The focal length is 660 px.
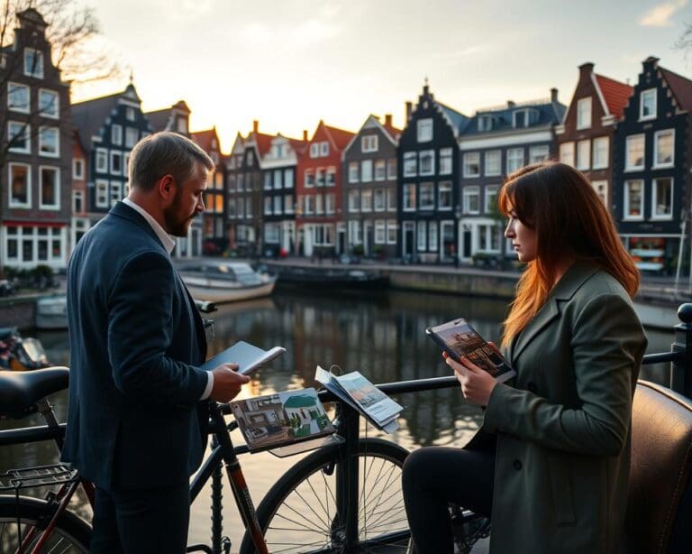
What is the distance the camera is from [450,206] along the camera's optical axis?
3578 cm

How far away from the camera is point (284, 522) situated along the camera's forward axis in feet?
19.8

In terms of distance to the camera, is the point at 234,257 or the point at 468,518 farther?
the point at 234,257

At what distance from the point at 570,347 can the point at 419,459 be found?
0.55 meters

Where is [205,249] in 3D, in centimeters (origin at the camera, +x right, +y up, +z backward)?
(-994, 195, -4697)

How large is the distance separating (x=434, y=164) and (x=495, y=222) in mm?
6113

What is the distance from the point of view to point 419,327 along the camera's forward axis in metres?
19.5

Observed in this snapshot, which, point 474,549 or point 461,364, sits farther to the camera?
point 474,549

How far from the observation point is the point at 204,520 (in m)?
6.08

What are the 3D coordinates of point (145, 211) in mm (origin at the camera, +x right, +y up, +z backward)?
(-510, 166, -1684)

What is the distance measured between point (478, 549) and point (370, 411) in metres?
0.84

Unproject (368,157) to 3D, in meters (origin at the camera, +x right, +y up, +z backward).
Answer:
(1.34, 7.26, -40.25)

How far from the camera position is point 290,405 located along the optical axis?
2.05 metres

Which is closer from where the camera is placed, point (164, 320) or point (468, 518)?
point (164, 320)

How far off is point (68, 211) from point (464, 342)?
3099 cm

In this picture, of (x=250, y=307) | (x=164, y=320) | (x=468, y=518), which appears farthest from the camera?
(x=250, y=307)

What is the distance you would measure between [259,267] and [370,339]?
16111 millimetres

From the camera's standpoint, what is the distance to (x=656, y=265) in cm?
2623

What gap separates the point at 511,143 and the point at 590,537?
3350cm

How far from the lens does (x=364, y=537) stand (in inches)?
98.3

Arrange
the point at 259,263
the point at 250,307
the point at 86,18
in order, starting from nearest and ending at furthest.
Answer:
the point at 86,18
the point at 250,307
the point at 259,263

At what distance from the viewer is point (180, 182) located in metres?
1.70

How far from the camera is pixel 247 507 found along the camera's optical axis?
6.62 feet
